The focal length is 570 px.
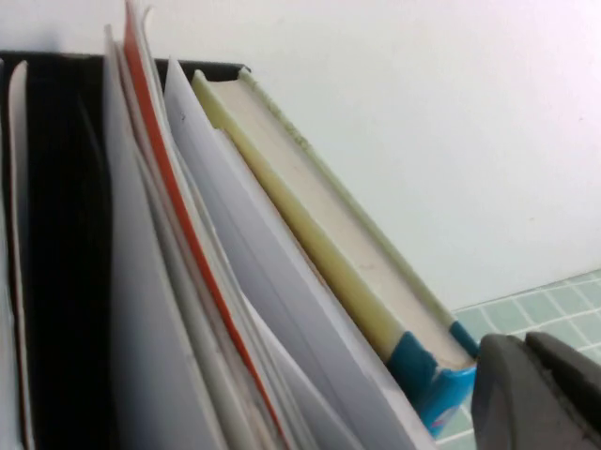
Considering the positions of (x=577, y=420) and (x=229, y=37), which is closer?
(x=577, y=420)

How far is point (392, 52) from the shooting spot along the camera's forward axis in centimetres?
35.7

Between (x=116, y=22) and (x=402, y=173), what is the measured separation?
0.229m

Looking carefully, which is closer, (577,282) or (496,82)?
(496,82)

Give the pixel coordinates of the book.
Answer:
(347, 244)

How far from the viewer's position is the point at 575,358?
0.332ft

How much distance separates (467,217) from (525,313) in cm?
14.9

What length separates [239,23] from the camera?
300mm

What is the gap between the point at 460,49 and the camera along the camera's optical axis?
0.384 m

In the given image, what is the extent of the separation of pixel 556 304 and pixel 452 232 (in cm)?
18.7

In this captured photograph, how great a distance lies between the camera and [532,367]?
97 mm

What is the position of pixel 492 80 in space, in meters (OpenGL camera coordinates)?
(0.137, 0.109, -0.414)

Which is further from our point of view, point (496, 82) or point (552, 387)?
point (496, 82)

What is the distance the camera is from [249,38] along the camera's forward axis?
30.7 centimetres

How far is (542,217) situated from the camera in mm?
552

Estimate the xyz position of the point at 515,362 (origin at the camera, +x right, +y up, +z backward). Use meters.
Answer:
(0.036, -0.023, -0.099)

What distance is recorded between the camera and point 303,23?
0.317 meters

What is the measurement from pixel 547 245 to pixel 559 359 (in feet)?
1.742
